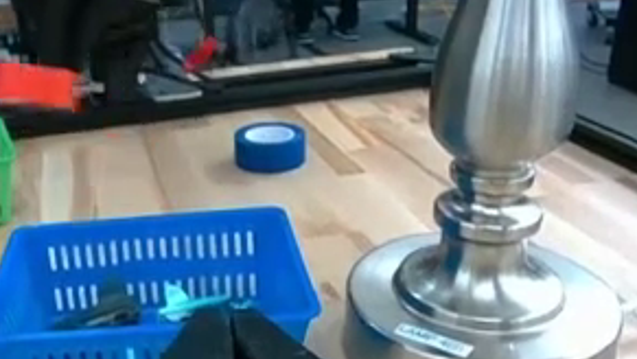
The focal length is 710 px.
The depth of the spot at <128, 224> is 38.9 cm.
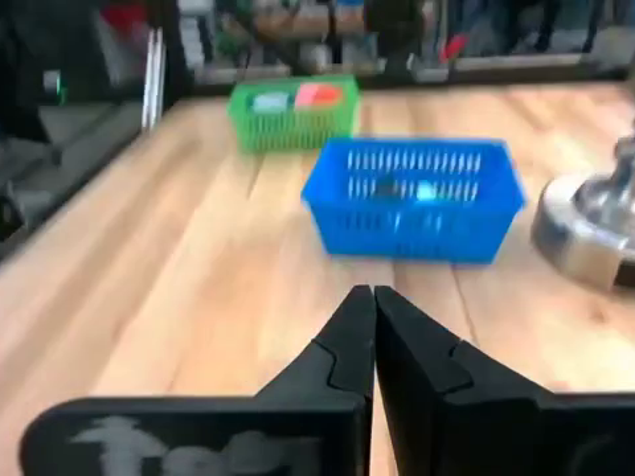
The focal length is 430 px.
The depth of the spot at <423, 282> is 30.6 cm.
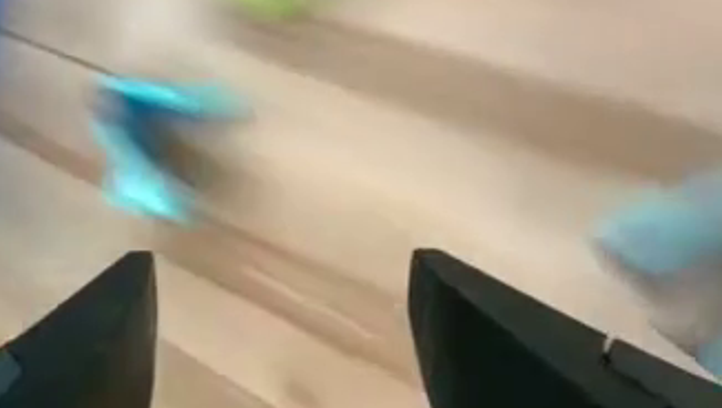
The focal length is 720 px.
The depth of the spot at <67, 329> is 7.4 cm.
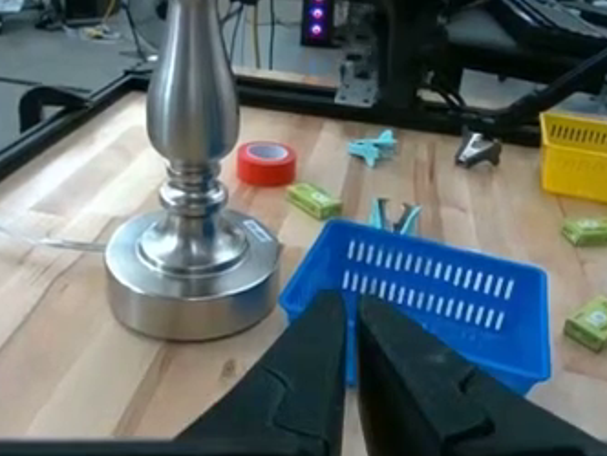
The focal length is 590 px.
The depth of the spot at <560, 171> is 63.7 cm.
